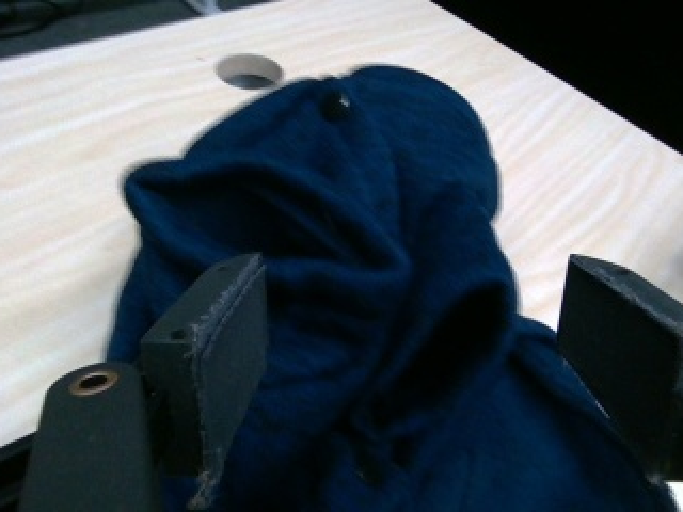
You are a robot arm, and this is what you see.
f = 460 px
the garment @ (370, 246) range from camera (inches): 6.3
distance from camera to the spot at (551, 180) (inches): 13.0
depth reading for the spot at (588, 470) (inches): 7.6
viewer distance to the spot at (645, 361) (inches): 2.9
